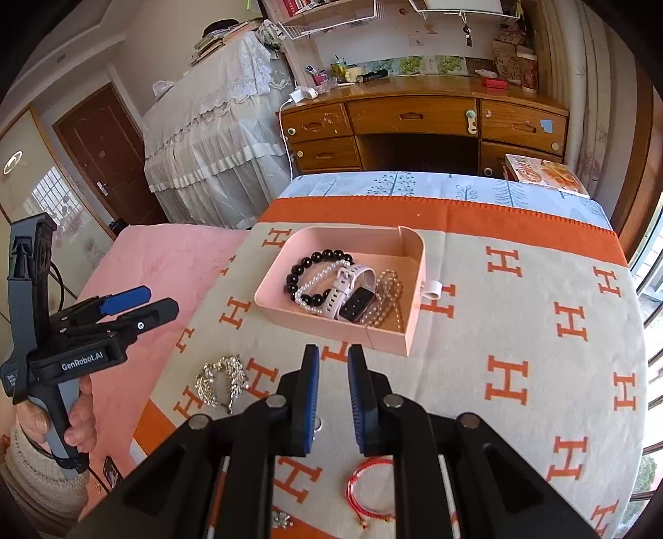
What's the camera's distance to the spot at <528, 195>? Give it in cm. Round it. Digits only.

31

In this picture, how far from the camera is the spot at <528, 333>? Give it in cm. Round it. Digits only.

20

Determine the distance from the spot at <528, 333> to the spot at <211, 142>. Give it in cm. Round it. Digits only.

148

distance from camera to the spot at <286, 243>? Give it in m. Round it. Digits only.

0.33

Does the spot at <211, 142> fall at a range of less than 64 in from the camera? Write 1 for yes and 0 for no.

1

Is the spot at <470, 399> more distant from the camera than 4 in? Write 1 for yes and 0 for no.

1

